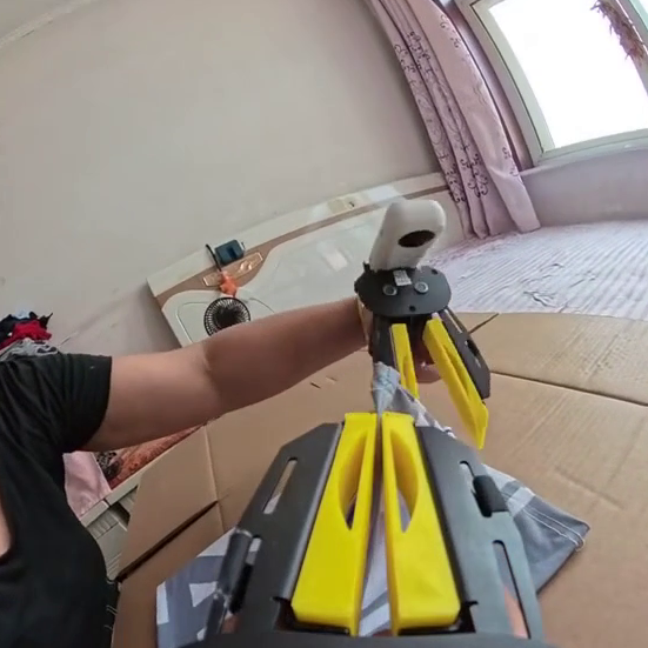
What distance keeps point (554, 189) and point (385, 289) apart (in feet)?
9.258

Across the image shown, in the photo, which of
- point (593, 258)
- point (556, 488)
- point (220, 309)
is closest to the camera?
point (556, 488)

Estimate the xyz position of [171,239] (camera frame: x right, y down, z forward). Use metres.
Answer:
(-1.013, -0.601, 2.116)

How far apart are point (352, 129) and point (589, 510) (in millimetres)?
3047

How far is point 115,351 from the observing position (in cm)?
192.2

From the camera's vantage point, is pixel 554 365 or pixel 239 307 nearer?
pixel 554 365

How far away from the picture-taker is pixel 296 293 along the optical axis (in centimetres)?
222.7

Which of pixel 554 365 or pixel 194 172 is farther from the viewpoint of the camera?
pixel 194 172

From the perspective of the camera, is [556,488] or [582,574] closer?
[582,574]

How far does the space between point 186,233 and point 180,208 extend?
18.7 cm

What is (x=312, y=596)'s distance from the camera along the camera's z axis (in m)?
0.050

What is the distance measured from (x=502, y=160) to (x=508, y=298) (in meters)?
1.926

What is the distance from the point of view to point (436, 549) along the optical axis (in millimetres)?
57

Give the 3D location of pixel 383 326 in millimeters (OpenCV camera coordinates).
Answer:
(50, 1, 274)

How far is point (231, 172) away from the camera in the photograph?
2.287 m

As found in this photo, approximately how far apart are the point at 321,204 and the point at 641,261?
6.703ft

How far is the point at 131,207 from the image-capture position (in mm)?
2042

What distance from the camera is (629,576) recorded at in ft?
0.471

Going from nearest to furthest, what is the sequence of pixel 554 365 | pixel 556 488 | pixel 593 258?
pixel 556 488
pixel 554 365
pixel 593 258

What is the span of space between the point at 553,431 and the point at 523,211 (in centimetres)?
261.1

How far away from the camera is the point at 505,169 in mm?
2381

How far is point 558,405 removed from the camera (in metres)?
0.426

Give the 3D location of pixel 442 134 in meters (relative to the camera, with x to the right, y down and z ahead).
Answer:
(0.990, -1.792, 2.732)
